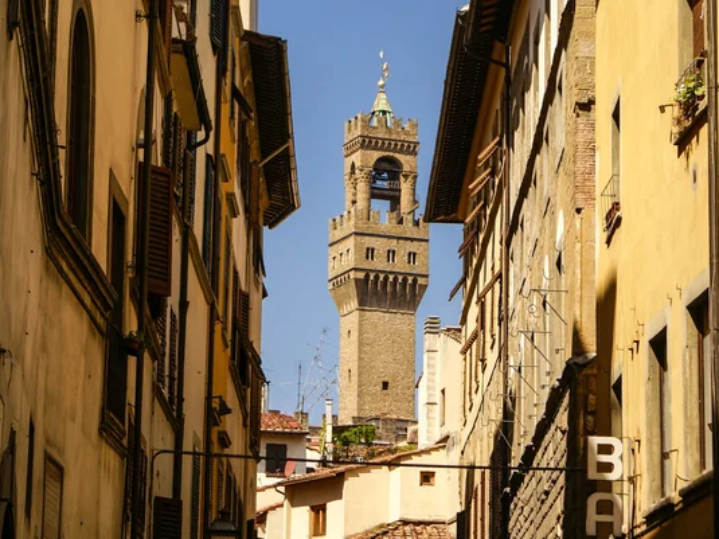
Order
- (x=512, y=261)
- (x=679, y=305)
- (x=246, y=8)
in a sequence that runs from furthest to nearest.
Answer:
(x=246, y=8)
(x=512, y=261)
(x=679, y=305)

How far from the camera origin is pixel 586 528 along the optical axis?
1661 centimetres

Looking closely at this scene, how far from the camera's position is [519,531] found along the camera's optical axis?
87.7ft

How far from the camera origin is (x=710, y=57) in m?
12.2

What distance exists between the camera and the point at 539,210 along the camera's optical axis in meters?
24.4

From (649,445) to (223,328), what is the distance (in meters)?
12.5

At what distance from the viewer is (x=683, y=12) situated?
13715mm

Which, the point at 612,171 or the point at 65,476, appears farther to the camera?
the point at 612,171

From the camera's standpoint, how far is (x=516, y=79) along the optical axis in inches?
1158

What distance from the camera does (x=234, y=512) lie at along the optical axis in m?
30.7

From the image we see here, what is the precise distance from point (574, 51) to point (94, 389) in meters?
8.42

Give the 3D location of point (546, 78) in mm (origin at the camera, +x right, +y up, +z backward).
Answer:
(2334, 2385, -24168)

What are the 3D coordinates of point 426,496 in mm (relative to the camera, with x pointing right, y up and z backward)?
(1934, -6538, -55704)

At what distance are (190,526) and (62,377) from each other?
10.7m

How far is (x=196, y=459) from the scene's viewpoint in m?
22.4

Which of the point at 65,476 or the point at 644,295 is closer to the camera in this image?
the point at 65,476

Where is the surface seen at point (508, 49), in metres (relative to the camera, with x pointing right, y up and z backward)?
(2.35, 3.48, -30.53)

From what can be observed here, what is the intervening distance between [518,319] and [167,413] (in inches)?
413

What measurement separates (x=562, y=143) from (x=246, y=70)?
417 inches

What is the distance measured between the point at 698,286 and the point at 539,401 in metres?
11.7

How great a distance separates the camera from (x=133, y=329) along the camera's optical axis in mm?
14914

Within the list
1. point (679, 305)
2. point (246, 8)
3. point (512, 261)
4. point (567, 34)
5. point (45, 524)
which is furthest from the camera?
point (246, 8)

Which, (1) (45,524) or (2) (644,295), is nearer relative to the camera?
(1) (45,524)
